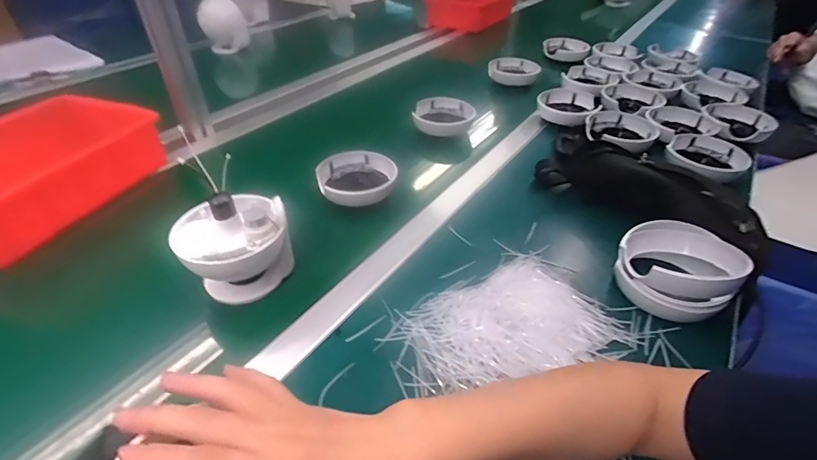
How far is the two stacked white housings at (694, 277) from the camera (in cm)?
48.0
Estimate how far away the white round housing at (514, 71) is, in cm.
102.3
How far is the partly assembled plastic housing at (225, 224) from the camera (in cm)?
47.0
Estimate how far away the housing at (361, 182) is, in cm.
63.8
